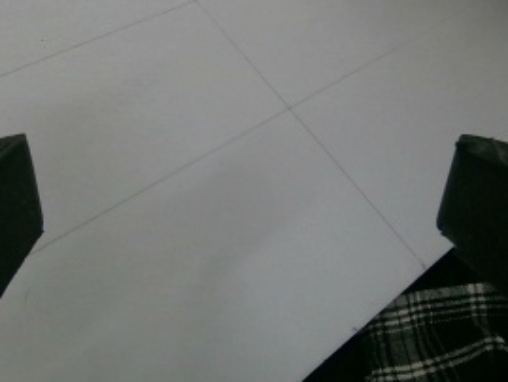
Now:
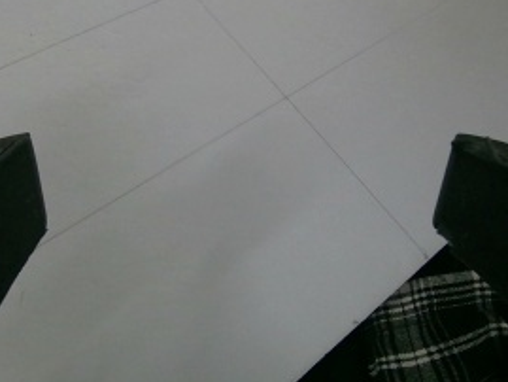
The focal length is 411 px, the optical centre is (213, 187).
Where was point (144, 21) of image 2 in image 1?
[152, 31]
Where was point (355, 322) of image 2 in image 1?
[354, 329]
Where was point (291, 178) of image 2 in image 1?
[293, 187]
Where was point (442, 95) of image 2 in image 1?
[441, 110]
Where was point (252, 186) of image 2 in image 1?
[254, 193]
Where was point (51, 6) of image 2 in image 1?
[63, 13]
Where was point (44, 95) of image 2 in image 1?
[53, 99]
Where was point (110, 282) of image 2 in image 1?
[113, 284]
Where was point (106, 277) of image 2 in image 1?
[110, 278]
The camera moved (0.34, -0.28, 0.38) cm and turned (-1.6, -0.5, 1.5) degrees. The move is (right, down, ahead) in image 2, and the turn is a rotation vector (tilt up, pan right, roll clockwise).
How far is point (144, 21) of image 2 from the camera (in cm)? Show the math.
Match in image 1: (152, 31)
Lens distortion: small
Corrected for the turn = (152, 31) rotated by (1.6, 0.5, -1.5) degrees = (151, 20)
Disparity in x = 151 - 144 = 7 px, too small to triangulate
Estimated depth ~ 23.1 cm
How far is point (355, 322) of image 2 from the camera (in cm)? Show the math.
Match in image 1: (354, 329)
Lens distortion: small
Corrected for the turn = (354, 329) rotated by (1.6, 0.5, -1.5) degrees = (360, 313)
Disparity in y = 313 - 322 = -9 px, too small to triangulate
Estimated depth ~ 18.0 cm
